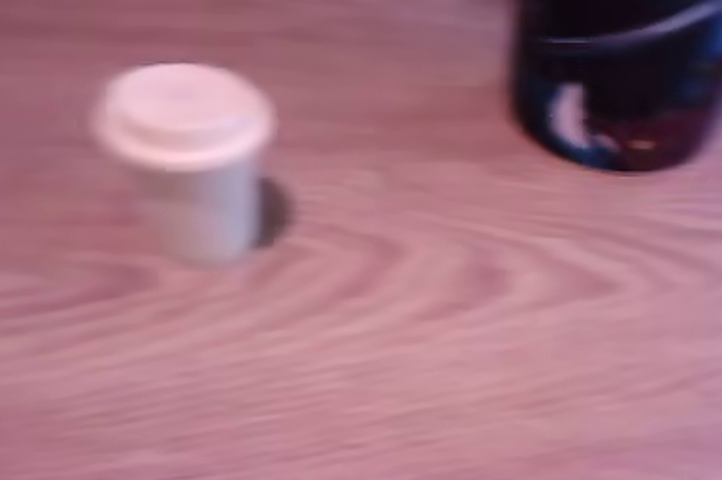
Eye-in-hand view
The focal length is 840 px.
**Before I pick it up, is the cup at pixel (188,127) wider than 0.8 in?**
Yes

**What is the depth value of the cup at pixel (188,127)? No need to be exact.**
19 cm

